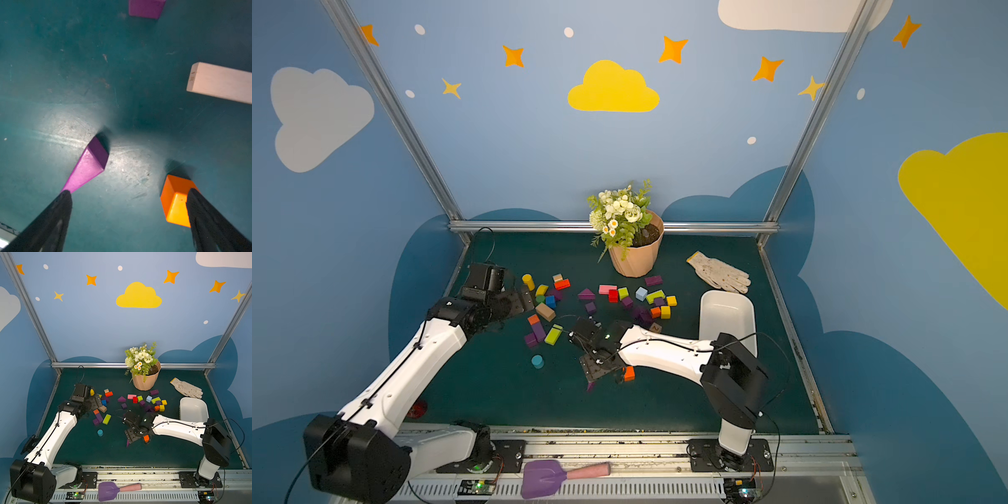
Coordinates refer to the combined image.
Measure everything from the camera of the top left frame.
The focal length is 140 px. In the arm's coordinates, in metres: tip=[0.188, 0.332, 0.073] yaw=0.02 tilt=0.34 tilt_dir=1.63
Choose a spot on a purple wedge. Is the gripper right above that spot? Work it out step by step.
Purple wedge: at (90, 165)
Going straight down, the gripper lands at: (127, 160)
Error right in the image ≈ -0.033 m
Error up in the image ≈ 0.008 m, after correcting for the viewing angle (in raw pixels, the point is below the landing spot)
Image right, in the arm's axes = (cos(yaw), sin(yaw)) = (cos(0.02), sin(0.02)) = (1.000, 0.020)
Image up, in the arm's axes = (-sin(yaw), cos(yaw)) = (-0.020, 1.000)
Move = error right * image right + error up * image up = -0.033 * (1.000, 0.020) + 0.008 * (-0.020, 1.000) = (-0.033, 0.007) m
Target = tip + move = (0.188, 0.332) + (-0.033, 0.007) = (0.155, 0.339) m
Distance to move = sqrt((-0.033)^2 + 0.007^2) = 0.034 m
Lined up (within 0.02 m)? 0.034 >= 0.02, so no
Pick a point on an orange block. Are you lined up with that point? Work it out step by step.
Orange block: at (175, 200)
Going straight down, the gripper lands at: (127, 160)
Error right in the image ≈ 0.045 m
Error up in the image ≈ -0.024 m
Image right, in the arm's axes = (cos(yaw), sin(yaw)) = (cos(0.02), sin(0.02)) = (1.000, 0.020)
Image up, in the arm's axes = (-sin(yaw), cos(yaw)) = (-0.020, 1.000)
Move = error right * image right + error up * image up = 0.045 * (1.000, 0.020) + (-0.024) * (-0.020, 1.000) = (0.045, -0.023) m
Target = tip + move = (0.188, 0.332) + (0.045, -0.023) = (0.233, 0.309) m
Distance to move = sqrt(0.045^2 + (-0.023)^2) = 0.051 m
Lined up (within 0.02 m)? 0.051 >= 0.02, so no
